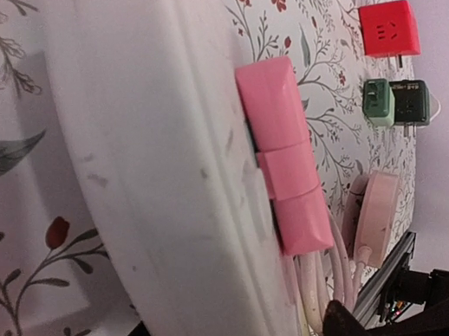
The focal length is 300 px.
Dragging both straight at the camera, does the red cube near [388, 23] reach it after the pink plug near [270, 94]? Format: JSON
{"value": "yes"}
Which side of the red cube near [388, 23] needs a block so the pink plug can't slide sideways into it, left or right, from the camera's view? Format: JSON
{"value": "left"}
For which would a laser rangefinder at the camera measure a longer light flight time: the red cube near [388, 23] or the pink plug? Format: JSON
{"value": "the red cube"}
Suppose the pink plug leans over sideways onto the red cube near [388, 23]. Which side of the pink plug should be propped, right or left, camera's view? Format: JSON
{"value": "right"}
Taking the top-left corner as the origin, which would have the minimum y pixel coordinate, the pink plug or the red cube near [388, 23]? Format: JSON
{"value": "the red cube"}
